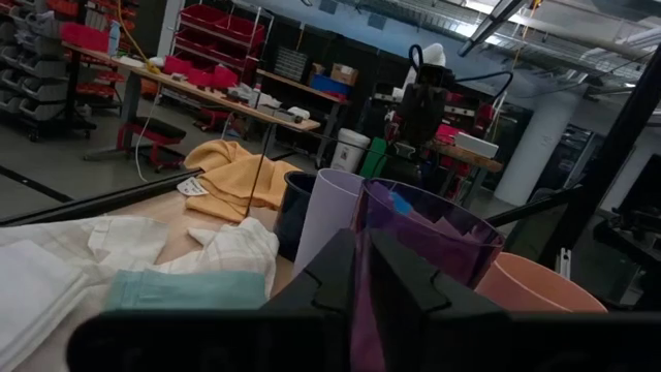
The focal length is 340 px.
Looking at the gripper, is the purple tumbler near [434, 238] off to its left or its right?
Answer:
right
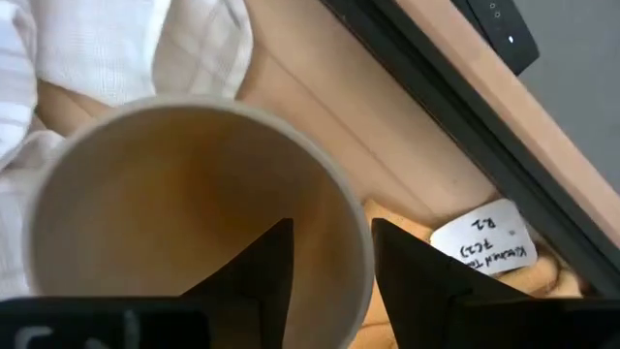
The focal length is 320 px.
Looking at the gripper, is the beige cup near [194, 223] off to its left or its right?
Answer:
left
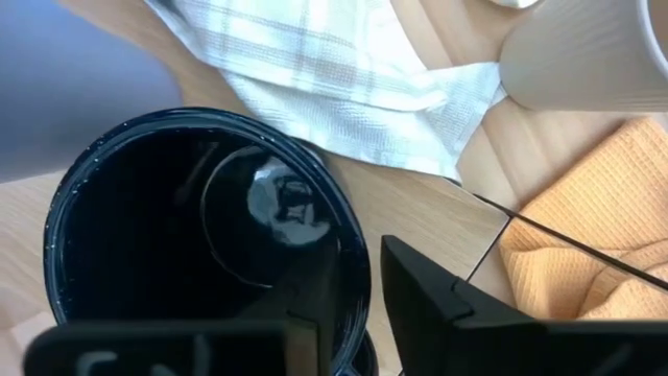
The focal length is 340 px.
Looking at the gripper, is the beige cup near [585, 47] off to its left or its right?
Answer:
right
